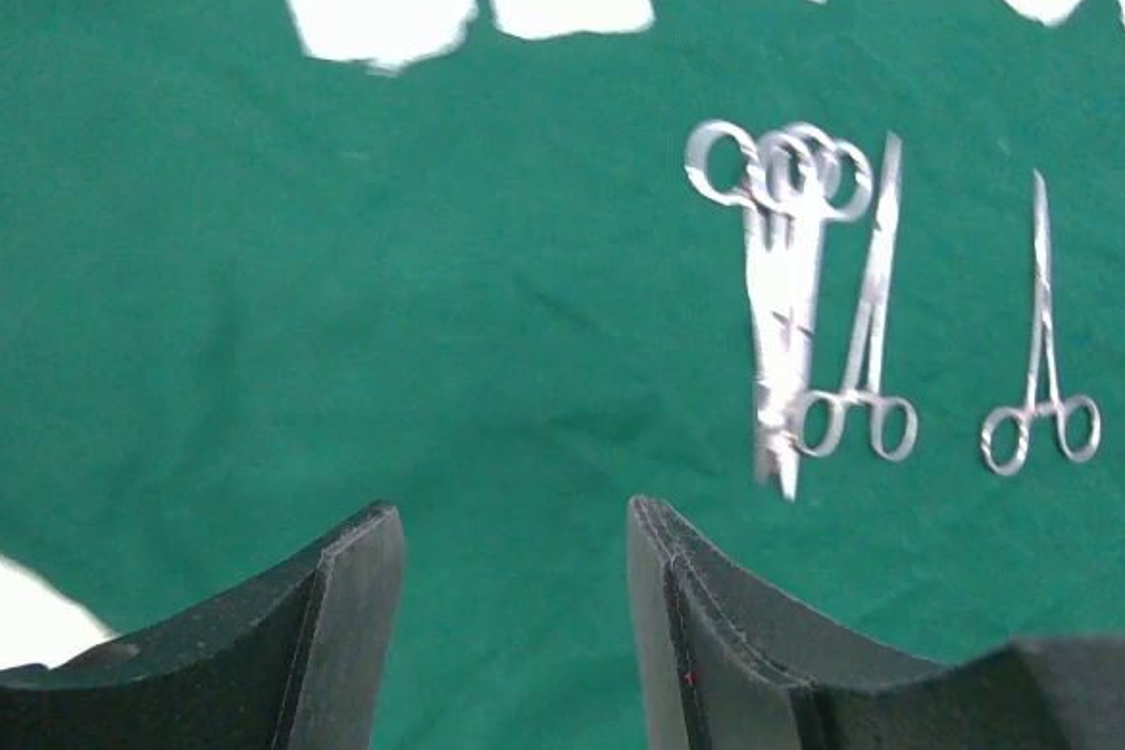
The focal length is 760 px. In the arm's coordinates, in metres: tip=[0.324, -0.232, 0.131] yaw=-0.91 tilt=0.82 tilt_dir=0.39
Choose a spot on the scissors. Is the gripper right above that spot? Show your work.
Scissors: at (1062, 408)
Going straight down, the gripper lands at: (433, 449)
Offset right in the picture: about 0.280 m
Offset up in the picture: about 0.008 m
Picture right, in the arm's axes = (cos(yaw), sin(yaw)) = (cos(-0.91), sin(-0.91)) = (0.614, -0.790)
Picture up, in the arm's axes = (-sin(yaw), cos(yaw)) = (0.790, 0.614)
Move = offset right * picture right + offset up * picture up = 0.280 * (0.614, -0.790) + 0.008 * (0.790, 0.614) = (0.178, -0.216) m
Goal = tip + move = (0.324, -0.232) + (0.178, -0.216) = (0.502, -0.448) m
Length of the move = sqrt(0.178^2 + (-0.216)^2) = 0.280 m
Lined up (within 0.02 m)? 0.280 >= 0.02, so no
